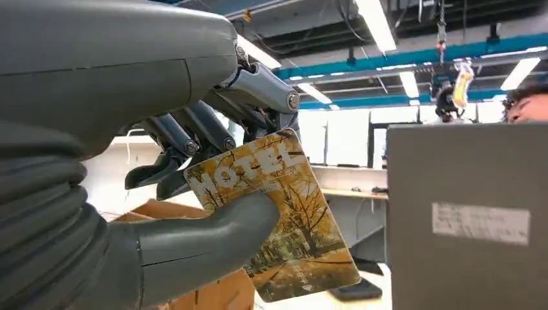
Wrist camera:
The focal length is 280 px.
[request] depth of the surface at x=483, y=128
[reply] Estimated at 225 millimeters.
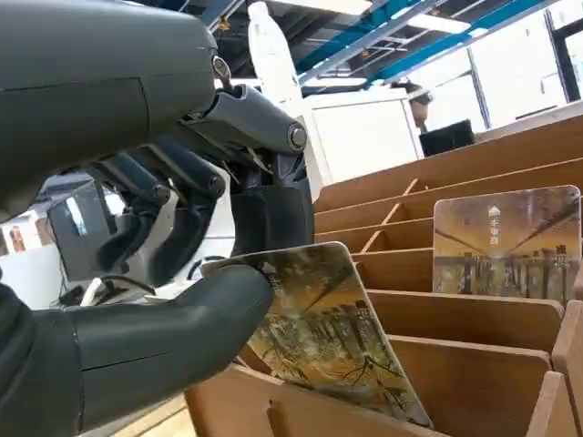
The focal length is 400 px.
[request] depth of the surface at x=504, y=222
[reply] Estimated at 172 millimeters.
